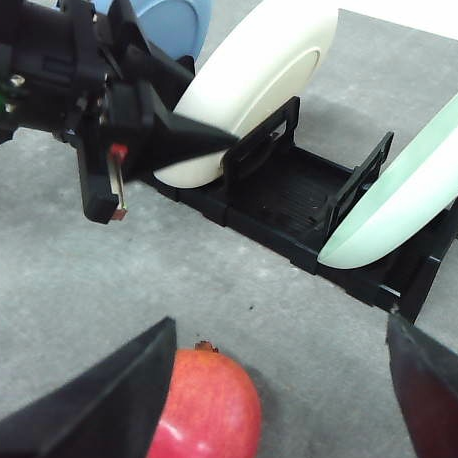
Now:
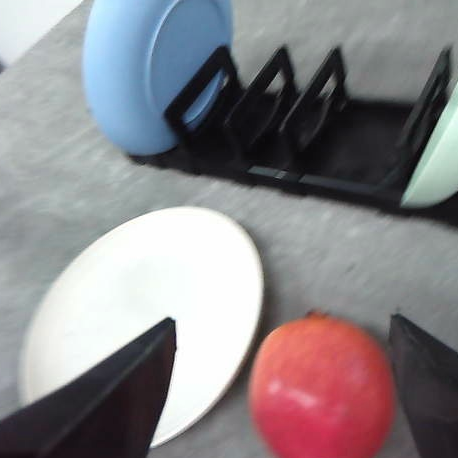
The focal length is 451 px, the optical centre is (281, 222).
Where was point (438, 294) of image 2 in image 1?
[324, 352]
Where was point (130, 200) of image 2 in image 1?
[41, 175]
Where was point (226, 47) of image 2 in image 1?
[190, 59]
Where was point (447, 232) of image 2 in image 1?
[346, 296]
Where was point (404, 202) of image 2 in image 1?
[320, 258]
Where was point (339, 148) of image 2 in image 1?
[271, 189]
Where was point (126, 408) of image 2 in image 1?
on the gripper
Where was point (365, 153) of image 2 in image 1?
[293, 201]
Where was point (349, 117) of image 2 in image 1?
[287, 163]
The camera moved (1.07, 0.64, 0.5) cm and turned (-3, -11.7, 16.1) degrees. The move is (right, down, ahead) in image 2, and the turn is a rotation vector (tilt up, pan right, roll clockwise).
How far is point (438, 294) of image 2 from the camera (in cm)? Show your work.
Same point in image 1: (324, 352)
Lens distortion: small
With the camera's turn undone = (324, 352) rotated by (3, 11.7, -16.1) degrees = (451, 302)
Disparity in x = 451 - 438 = 13 px
Pixels from centre = 451 - 281 = 170 px
Depth = (focal length * move right - pixels from centre * move ahead) / disparity = (451 * 1.07 - 170 * 0.5) / 13 = (482.57 - 85) / 13 = 397.57 / 13 = 30.6 cm
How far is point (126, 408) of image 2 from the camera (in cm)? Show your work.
Same point in image 1: it moves with the camera, so can't triangulate
Depth by eye ≈ 9.2 cm
